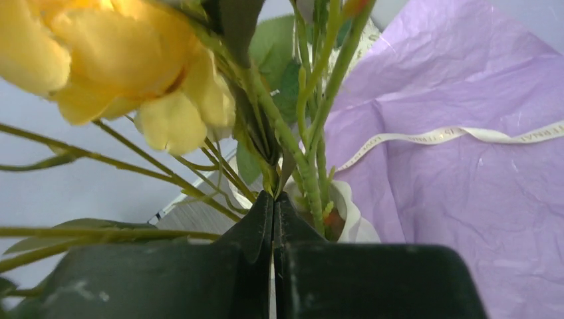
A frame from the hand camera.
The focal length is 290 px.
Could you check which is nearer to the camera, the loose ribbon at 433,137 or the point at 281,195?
The point at 281,195
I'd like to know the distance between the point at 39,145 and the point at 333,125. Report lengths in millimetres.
Approximately 544 millimetres
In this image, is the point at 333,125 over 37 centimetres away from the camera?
Yes
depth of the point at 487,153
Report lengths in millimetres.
Approximately 398 millimetres
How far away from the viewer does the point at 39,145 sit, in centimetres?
Approximately 51.6 centimetres
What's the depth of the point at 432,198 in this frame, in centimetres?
Approximately 39.0 centimetres
